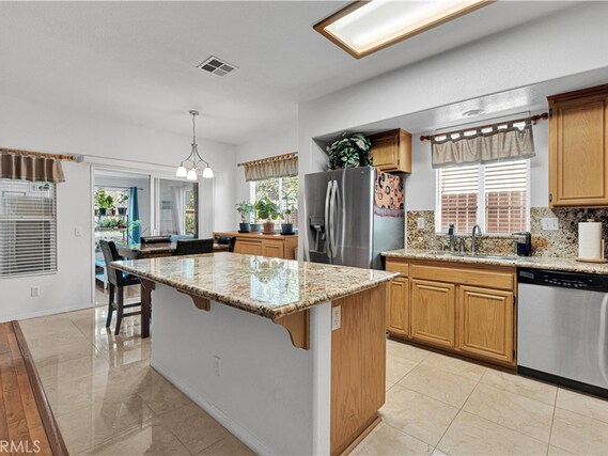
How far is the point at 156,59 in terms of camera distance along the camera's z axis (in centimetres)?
291

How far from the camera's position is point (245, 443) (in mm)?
1763

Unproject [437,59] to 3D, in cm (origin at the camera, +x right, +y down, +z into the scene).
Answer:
(117, -147, 273)

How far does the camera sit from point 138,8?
2226 millimetres

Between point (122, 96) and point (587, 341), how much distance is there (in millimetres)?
5055

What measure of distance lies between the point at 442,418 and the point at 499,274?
123 centimetres

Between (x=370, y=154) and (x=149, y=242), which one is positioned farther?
(x=149, y=242)

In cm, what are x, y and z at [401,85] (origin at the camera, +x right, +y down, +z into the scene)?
(93, -135, 299)

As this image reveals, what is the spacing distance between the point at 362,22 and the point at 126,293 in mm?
5448

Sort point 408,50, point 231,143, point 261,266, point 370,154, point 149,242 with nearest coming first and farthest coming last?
1. point 261,266
2. point 408,50
3. point 370,154
4. point 149,242
5. point 231,143

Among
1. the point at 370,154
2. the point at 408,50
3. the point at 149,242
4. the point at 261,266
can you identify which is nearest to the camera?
the point at 261,266

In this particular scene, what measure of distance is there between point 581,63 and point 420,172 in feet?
5.55

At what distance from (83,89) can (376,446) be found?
174 inches

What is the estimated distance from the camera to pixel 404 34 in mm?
2406

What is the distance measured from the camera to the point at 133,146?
4871mm

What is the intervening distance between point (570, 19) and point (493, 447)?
9.15 ft

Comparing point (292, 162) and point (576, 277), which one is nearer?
point (576, 277)

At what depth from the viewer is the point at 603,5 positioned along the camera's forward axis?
79.7 inches

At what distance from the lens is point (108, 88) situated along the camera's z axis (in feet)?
11.7

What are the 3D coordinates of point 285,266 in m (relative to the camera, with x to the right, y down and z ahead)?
(-0.12, 0.26, 2.16)

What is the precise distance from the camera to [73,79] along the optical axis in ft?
11.0

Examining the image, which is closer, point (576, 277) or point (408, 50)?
point (576, 277)

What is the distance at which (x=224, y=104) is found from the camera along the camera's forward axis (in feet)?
13.3
